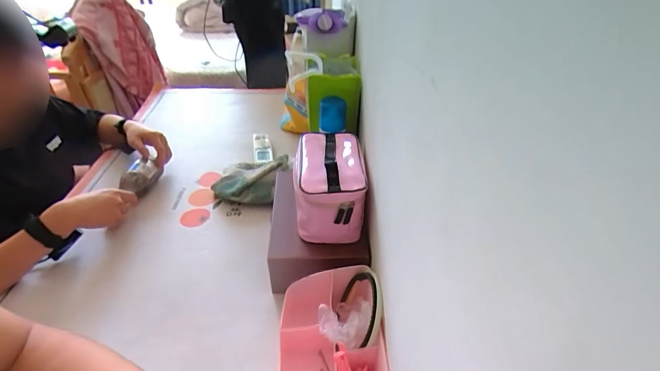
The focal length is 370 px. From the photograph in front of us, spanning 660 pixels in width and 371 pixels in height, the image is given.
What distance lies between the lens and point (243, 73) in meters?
1.964

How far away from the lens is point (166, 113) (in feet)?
4.119

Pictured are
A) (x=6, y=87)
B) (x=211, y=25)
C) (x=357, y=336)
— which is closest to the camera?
(x=357, y=336)

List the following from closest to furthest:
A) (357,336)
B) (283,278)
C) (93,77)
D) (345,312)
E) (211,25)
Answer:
(357,336) < (345,312) < (283,278) < (93,77) < (211,25)

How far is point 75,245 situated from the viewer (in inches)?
29.61

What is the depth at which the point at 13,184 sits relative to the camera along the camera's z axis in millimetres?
816

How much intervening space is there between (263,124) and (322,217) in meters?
0.606

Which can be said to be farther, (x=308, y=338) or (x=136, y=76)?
(x=136, y=76)

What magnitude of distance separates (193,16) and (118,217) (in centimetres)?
196.5

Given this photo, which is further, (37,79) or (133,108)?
(133,108)

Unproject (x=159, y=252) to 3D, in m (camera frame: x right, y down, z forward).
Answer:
(-0.361, 0.142, 0.787)

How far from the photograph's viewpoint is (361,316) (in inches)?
21.75

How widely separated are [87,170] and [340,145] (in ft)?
2.583

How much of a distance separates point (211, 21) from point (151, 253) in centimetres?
209.4

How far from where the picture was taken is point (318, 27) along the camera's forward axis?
0.885 m

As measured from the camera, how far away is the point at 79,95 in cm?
140.1

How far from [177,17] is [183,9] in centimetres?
10.1

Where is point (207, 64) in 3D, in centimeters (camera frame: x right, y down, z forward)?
(-66.6, -66.0, 202.1)

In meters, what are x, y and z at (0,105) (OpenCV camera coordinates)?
(-0.690, -0.167, 0.777)

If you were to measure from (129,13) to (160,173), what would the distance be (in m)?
0.882

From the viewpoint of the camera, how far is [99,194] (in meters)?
0.745

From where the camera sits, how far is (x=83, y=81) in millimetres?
1401

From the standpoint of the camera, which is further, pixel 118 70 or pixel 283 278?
pixel 118 70
